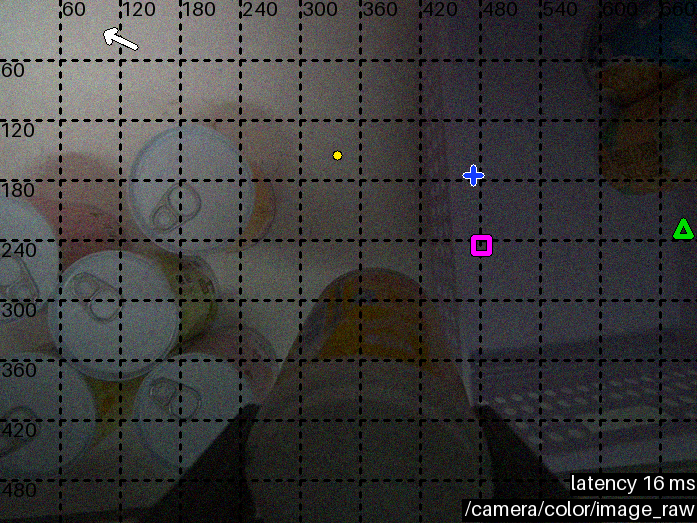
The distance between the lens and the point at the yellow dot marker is 24.5 centimeters.
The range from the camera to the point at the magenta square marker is 25.0 centimeters.
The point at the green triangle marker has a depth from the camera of 24.7 centimeters.
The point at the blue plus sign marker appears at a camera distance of 24.7 centimeters.
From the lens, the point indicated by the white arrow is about 23.8 centimeters away.
